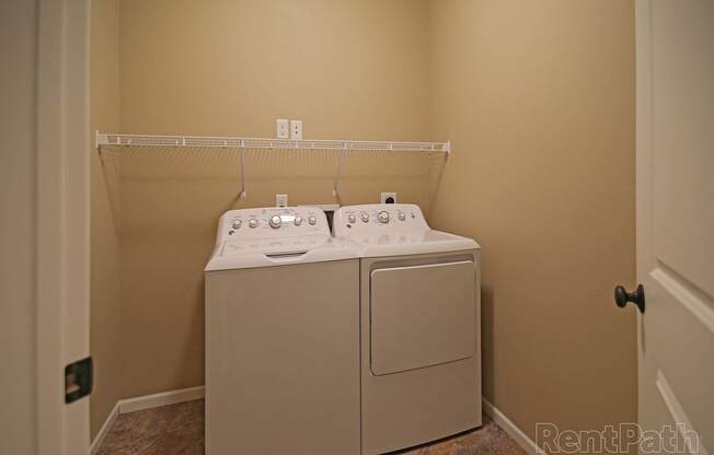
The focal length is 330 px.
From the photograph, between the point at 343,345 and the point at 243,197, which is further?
the point at 243,197

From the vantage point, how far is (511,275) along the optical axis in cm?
162

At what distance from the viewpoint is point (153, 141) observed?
175 cm

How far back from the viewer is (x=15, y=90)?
15.8 inches

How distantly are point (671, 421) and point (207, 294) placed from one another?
4.36 feet

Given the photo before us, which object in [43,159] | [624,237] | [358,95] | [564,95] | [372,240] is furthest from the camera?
[358,95]

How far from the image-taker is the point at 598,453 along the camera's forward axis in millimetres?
1195

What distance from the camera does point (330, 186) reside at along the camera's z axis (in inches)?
84.6

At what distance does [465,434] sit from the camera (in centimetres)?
166

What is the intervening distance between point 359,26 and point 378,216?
4.13ft

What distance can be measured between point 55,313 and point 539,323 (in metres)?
1.62

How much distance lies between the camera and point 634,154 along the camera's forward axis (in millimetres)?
1059

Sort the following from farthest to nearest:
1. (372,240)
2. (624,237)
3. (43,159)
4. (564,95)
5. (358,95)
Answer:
(358,95)
(372,240)
(564,95)
(624,237)
(43,159)

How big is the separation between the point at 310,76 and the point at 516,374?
79.7 inches

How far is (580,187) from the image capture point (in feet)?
4.11

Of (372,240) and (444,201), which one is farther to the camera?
(444,201)

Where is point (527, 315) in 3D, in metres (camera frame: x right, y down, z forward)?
(0.79, 0.41, 1.53)

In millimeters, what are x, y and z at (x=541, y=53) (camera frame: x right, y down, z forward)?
(780, -739, 1396)

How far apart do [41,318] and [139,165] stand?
5.49ft

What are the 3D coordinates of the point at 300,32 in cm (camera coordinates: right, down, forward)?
(-35, -120, 203)

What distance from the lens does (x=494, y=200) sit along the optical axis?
5.60 ft

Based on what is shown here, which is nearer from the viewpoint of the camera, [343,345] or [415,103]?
[343,345]

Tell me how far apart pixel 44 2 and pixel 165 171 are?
1602 millimetres
